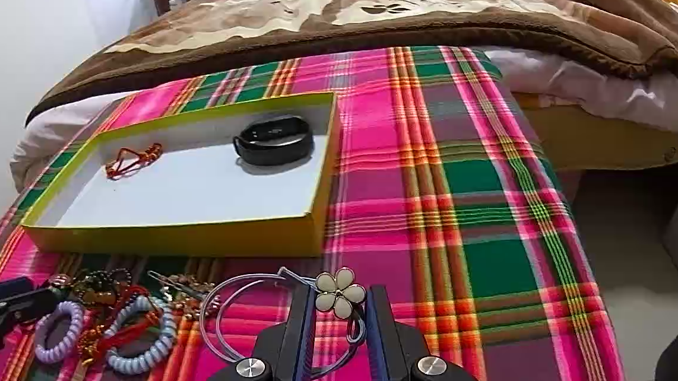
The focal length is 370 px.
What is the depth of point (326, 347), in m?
0.168
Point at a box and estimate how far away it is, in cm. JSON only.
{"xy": [198, 199], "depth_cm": 26.7}
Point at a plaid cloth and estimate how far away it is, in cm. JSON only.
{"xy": [449, 210], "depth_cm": 22.0}
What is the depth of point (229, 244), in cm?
20.8
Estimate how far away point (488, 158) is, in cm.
25.0
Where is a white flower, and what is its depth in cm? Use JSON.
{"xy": [340, 295], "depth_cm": 11.6}
